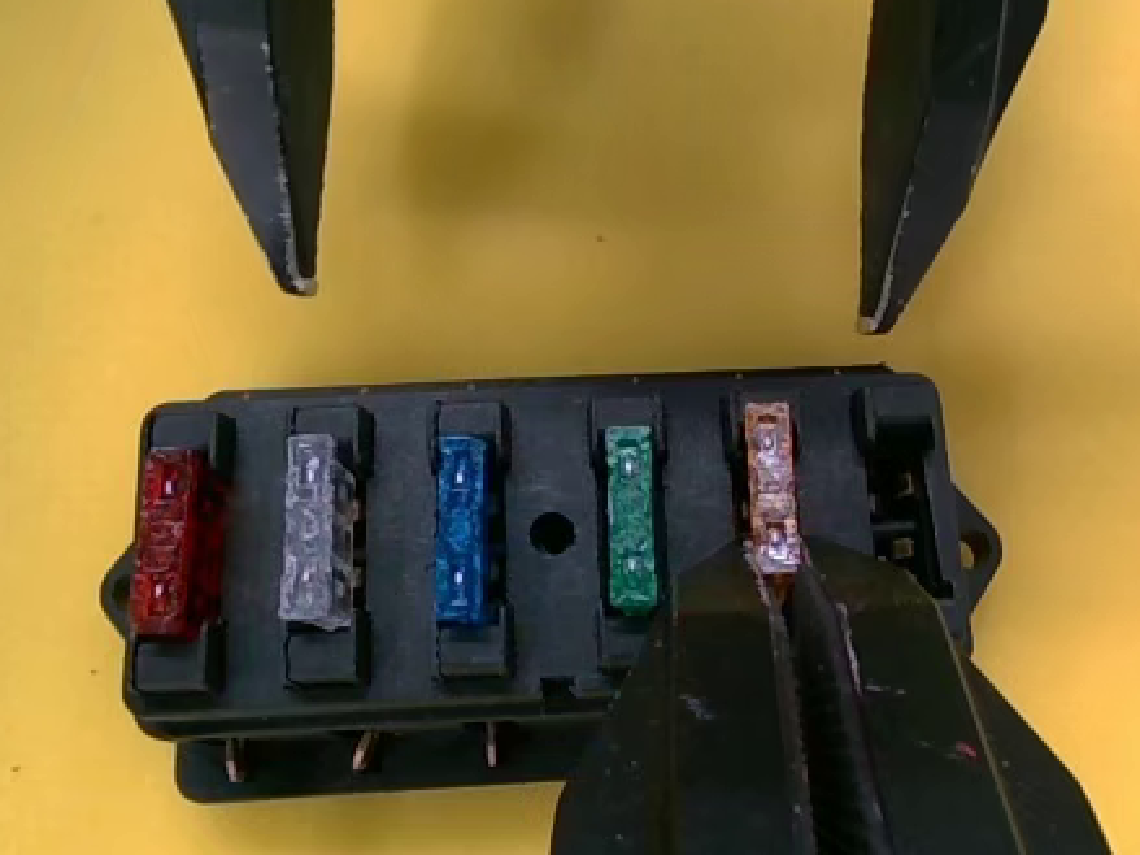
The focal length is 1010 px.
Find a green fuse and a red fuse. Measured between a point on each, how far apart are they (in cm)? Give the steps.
Green fuse: at (629, 583), depth ≈ 10.3 cm
Red fuse: at (180, 505), depth ≈ 10.4 cm
Gap across the image ≈ 4.7 cm
Depth gap = 10.4 - 10.3 = 0.1 cm
Straight-line distance = sqrt(gap across the image^2 + depth gap^2) = sqrt(4.7^2 + 0.1^2) = 4.7 cm
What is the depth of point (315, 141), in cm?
12.1
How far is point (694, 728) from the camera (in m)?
0.066
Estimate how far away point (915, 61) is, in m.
0.118
